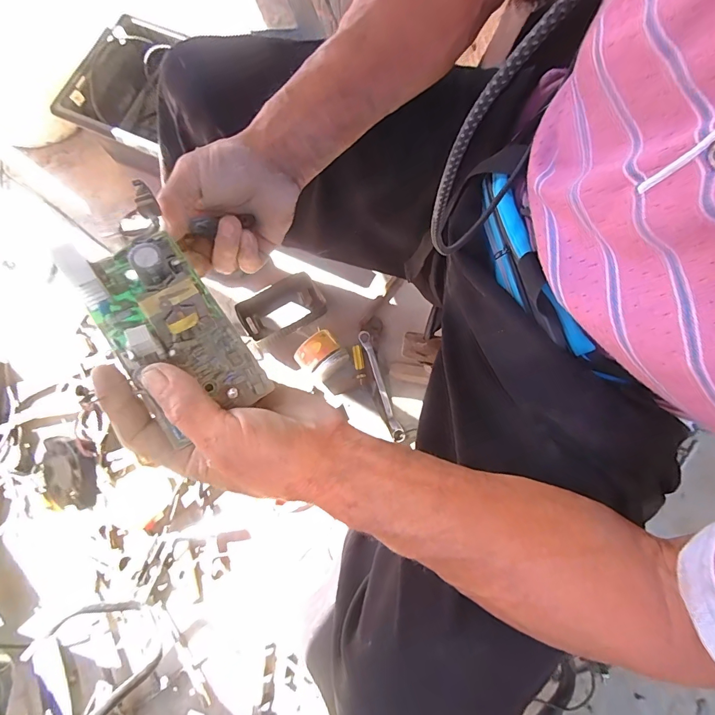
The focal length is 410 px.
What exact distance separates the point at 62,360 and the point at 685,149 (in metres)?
0.967

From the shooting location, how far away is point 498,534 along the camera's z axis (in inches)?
9.62

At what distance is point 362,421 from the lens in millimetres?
754

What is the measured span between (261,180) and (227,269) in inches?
3.24

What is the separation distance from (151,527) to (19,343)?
0.475m

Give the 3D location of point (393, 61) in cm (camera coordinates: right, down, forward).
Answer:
(2.9, -23.7, 32.6)

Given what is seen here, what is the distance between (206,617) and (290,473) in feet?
2.219

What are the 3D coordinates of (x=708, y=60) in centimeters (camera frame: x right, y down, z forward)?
(15.1, -12.7, 17.4)

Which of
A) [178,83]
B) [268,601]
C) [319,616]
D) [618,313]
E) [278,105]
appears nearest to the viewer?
[618,313]

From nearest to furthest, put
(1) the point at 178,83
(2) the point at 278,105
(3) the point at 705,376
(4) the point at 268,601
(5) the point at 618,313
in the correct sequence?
(3) the point at 705,376 < (5) the point at 618,313 < (2) the point at 278,105 < (1) the point at 178,83 < (4) the point at 268,601

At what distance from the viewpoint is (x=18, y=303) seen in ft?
2.776

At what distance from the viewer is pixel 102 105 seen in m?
0.831

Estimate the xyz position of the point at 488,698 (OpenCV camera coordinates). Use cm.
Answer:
(8.7, 22.5, 26.8)

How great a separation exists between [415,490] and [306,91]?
31.2cm

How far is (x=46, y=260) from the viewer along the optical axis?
844 millimetres

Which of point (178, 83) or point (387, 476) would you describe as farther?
point (178, 83)

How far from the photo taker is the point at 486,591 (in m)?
0.246

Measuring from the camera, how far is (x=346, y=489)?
241 millimetres

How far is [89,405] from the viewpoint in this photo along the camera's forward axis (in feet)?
2.528

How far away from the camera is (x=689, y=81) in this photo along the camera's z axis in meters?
0.185

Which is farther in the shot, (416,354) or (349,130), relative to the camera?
(416,354)

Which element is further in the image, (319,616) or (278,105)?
(319,616)

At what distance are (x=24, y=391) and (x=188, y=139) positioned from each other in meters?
0.688
